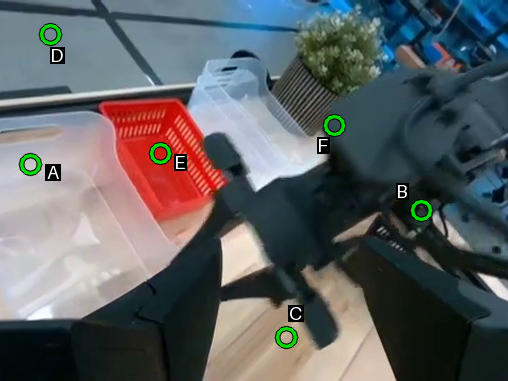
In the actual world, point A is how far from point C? approx 0.350 m
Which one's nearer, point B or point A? Point A, I think.
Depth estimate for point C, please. Depth: 0.416 m.
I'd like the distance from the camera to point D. It's 1.767 m away.
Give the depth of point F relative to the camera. It's 0.201 m away.
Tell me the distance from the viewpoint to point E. Maybe 0.477 m.
